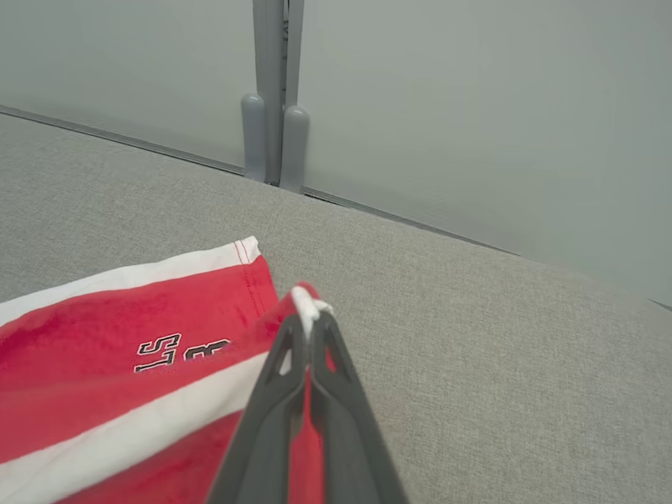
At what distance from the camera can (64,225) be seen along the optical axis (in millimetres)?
266

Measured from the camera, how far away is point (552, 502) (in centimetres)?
22.3

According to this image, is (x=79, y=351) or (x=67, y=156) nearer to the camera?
(x=79, y=351)

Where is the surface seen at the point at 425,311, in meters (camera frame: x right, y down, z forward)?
(0.066, 0.045, 0.283)

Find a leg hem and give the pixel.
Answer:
(309, 299)

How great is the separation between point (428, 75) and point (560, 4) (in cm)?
14.3

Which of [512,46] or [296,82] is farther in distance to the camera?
[296,82]

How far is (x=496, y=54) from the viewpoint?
1.503 ft

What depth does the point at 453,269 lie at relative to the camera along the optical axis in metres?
0.314

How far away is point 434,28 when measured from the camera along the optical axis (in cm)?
45.4

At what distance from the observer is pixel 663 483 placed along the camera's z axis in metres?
0.245

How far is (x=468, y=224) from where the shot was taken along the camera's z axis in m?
0.663

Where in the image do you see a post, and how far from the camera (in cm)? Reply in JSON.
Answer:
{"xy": [271, 136], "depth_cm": 62.2}

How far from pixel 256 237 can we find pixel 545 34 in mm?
382

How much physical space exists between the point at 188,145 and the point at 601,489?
28.09 inches

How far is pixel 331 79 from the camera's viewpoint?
0.526m

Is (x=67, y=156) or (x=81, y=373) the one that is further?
(x=67, y=156)

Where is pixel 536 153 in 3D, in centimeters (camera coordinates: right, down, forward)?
(26.4, -13.0, 53.6)

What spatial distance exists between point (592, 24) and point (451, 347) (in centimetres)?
37.6
